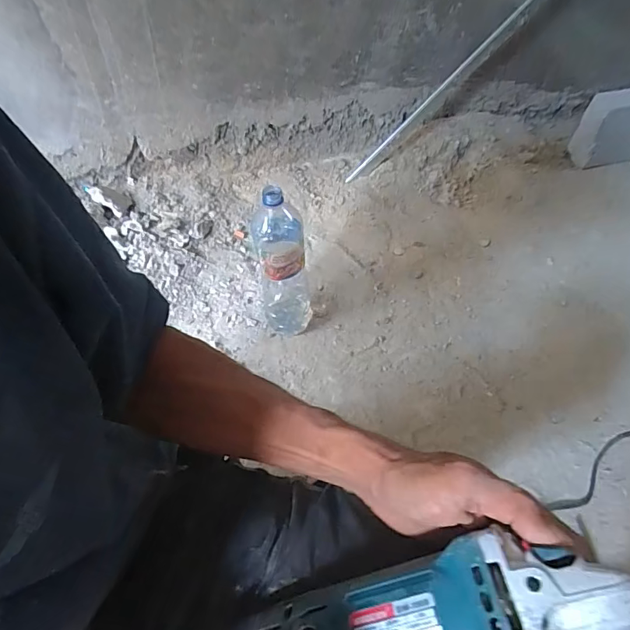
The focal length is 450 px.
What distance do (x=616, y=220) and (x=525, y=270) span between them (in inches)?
12.04

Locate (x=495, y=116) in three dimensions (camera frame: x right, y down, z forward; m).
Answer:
(0.516, -0.568, 1.257)

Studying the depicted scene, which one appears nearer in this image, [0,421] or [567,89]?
[0,421]

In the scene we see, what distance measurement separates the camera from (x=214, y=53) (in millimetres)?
878

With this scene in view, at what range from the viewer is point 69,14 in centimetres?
76.2

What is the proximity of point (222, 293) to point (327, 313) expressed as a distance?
21.7 centimetres

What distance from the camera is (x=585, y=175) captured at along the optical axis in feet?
3.963

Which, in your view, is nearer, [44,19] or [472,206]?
[44,19]

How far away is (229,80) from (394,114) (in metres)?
0.433

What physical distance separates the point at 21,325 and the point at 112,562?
0.195 m

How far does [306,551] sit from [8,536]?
0.644ft

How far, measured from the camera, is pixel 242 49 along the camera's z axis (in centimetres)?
88.2

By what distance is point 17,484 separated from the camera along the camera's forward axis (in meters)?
0.208

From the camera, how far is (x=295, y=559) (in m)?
0.330

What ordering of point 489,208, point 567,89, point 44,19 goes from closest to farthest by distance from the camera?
point 44,19 < point 489,208 < point 567,89

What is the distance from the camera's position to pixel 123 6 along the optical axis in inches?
30.42

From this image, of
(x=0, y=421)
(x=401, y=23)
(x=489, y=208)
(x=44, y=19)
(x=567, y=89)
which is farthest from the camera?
(x=567, y=89)

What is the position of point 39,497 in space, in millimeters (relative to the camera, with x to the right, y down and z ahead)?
(-133, 88, 222)

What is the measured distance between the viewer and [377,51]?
3.150 ft

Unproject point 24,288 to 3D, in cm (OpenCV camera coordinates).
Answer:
(-12.5, -1.1, 19.5)

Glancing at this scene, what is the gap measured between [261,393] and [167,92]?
0.826m

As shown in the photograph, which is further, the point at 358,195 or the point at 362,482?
the point at 358,195

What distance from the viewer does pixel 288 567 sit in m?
0.328
